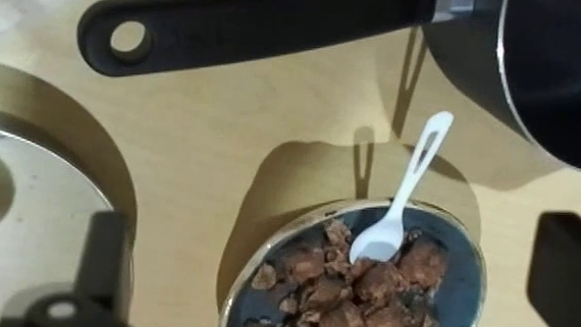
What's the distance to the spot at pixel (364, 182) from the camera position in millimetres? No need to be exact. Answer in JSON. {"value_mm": 471}
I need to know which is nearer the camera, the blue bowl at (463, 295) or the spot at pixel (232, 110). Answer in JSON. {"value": "spot at pixel (232, 110)"}
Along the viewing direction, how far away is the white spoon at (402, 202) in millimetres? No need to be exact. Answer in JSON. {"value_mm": 443}
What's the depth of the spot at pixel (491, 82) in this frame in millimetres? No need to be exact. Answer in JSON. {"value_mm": 362}
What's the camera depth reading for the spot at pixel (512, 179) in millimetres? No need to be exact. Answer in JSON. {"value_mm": 509}
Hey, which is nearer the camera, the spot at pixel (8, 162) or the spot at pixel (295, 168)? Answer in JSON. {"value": "spot at pixel (8, 162)"}
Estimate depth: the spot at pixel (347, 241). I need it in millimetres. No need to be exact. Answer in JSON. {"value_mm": 466}
